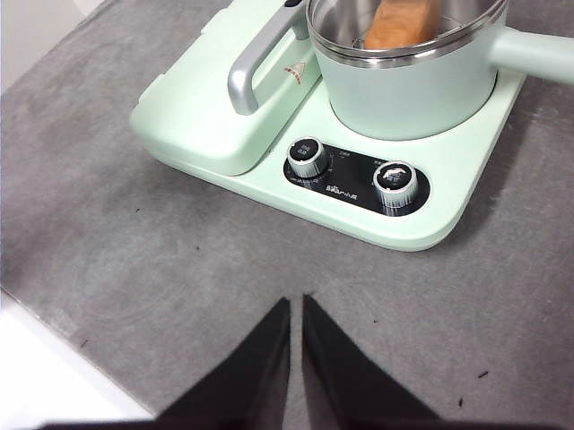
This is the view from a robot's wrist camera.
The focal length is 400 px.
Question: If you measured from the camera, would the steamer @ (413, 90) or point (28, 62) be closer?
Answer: The steamer @ (413, 90)

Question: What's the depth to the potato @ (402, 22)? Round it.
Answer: 0.32 m

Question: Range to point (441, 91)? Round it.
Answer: 0.31 m

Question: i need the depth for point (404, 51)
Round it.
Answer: 0.29 m

